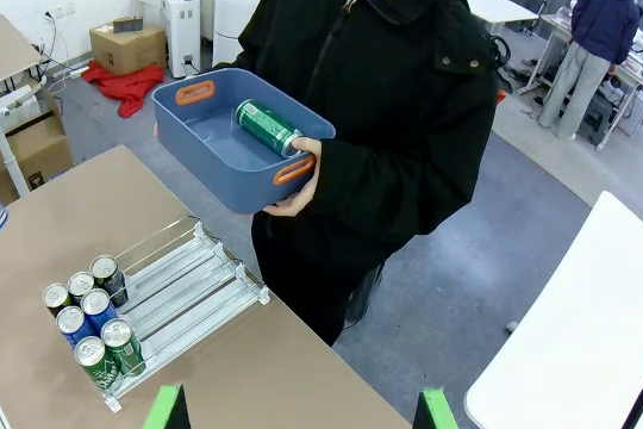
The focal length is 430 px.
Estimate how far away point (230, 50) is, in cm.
240.6
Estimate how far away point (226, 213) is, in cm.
216.9
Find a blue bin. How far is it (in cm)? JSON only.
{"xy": [249, 178], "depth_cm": 56.0}
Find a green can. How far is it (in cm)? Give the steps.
Pixel: (267, 125)
Edge pixels: (259, 140), (278, 115)
Apparent size = sqrt((278 - 259)^2 + (140 - 115)^2) = 31 px
Real size ≈ 5.3 cm
Depth = focal length * real size / apparent size = 430 * 5.3 / 31 = 73.5 cm
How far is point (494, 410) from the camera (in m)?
0.782
